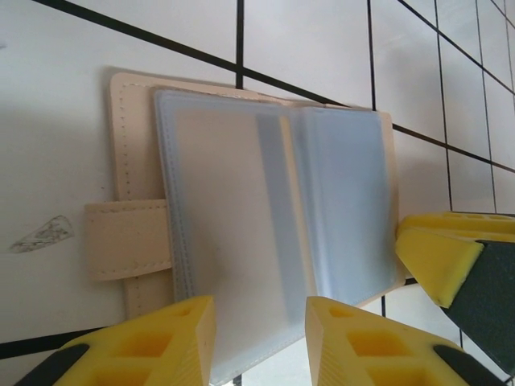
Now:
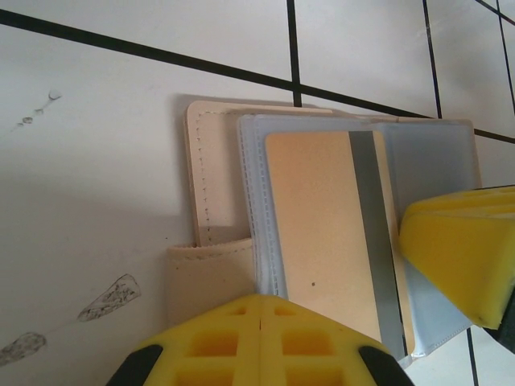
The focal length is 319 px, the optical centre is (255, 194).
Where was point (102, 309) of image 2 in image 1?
[34, 244]
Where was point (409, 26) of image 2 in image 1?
[353, 25]
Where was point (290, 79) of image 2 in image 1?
[234, 61]
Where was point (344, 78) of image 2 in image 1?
[285, 65]
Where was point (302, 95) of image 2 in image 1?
[245, 77]
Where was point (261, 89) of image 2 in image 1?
[203, 65]
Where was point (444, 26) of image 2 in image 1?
[386, 30]
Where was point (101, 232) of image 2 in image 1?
[38, 176]
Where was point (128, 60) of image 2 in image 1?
[74, 23]
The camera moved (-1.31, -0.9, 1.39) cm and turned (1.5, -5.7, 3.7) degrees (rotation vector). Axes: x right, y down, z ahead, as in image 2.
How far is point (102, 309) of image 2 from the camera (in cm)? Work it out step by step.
In image 1: (34, 244)
Lens distortion: small
With the camera's turn undone = (34, 244) rotated by (-1.5, 5.7, -3.7) degrees = (81, 262)
Disparity in y = 262 - 309 = -47 px
Pixels from centre = 262 - 194 = 68 px
Depth = (focal length · move down - pixels from centre · move ahead) / disparity = (319 · (-0.9) - 68 · 1.39) / (-47) = (-287.1 - 94.52) / (-47) = -381.62 / (-47) = 8.1 cm
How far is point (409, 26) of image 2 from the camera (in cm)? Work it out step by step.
In image 1: (353, 25)
Lens distortion: small
With the camera's turn undone = (353, 25) rotated by (-1.5, 5.7, -3.7) degrees = (376, 23)
Disparity in x = 376 - 409 = -33 px
Pixels from centre = 376 - 255 = 121 px
Depth = (focal length · move right - pixels from centre · move ahead) / disparity = (319 · (-1.31) - 121 · 1.39) / (-33) = (-417.89 - 168.19) / (-33) = -586.08 / (-33) = 17.8 cm
